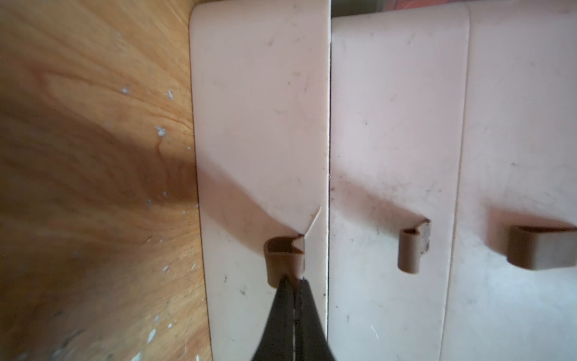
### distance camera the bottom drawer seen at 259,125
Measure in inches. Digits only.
4.1

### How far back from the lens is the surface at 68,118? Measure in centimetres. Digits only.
6.0

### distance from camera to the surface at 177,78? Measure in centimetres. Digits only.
10.1

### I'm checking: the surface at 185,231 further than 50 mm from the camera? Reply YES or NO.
YES.

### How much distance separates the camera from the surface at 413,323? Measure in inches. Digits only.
4.6

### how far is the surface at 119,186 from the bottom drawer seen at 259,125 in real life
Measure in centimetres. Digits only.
6.3

